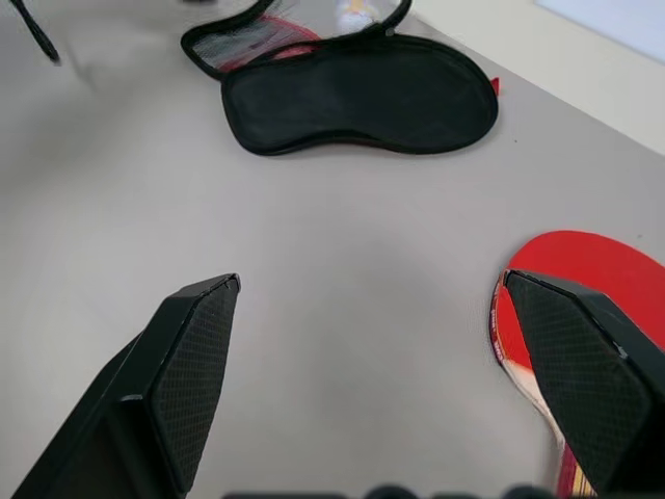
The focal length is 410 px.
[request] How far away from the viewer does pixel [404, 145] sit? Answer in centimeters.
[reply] 32.0 centimeters
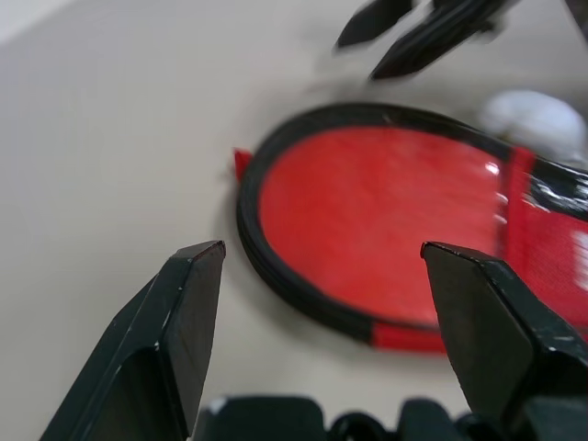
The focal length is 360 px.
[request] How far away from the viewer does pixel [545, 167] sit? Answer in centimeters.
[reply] 23.0 centimeters
